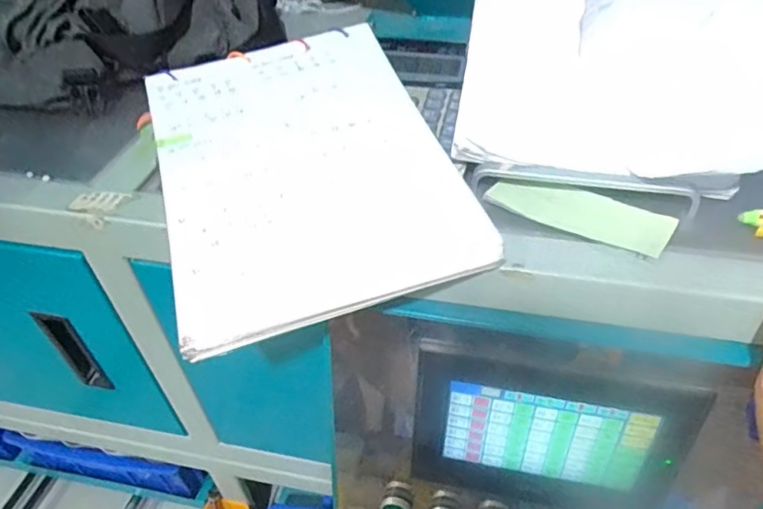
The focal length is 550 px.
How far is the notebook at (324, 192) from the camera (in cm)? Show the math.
Edges: (178, 339), (502, 237)
True size ≈ 26.4 cm
Apparent size = √((502 − 178)² + (339 − 237)²) = 340 px
Distance from the camera = focal length × true size ÷ apparent size = 550 × 26.4 ÷ 340 = 42.7 cm
